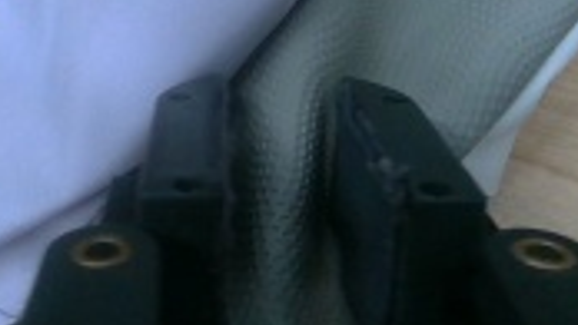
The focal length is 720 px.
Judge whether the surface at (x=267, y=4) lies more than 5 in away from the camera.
nope
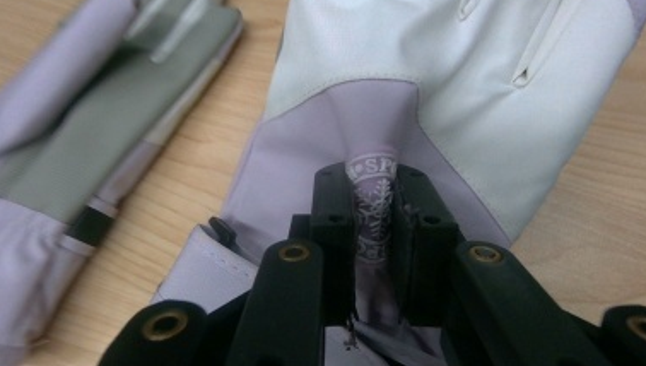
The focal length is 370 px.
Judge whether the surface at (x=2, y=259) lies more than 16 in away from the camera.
nope
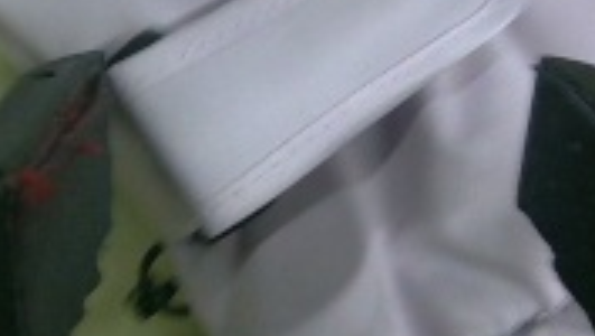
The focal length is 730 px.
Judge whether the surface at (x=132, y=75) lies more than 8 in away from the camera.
nope
